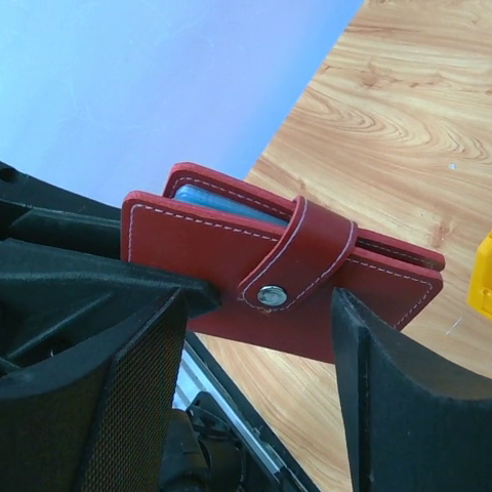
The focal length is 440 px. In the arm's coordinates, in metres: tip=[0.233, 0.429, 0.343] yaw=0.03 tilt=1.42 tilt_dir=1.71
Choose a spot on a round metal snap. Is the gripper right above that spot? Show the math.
Round metal snap: at (273, 296)
Where the gripper would land: (275, 309)
Gap right in the image ≈ 0.003 m
Gap up in the image ≈ 0.002 m
Image right, in the arm's axes = (cos(yaw), sin(yaw)) = (cos(0.03), sin(0.03)) = (1.000, 0.030)
Image up, in the arm's axes = (-sin(yaw), cos(yaw)) = (-0.030, 1.000)
Move = gap right × image right + gap up × image up = 0.003 × (1.000, 0.030) + 0.002 × (-0.030, 1.000) = (0.003, 0.002) m
Target = tip + move = (0.233, 0.429) + (0.003, 0.002) = (0.236, 0.431) m
Distance to move = √(0.003² + 0.002²) = 0.004 m
Lined up (within 0.02 m)? 0.004 < 0.02, so yes
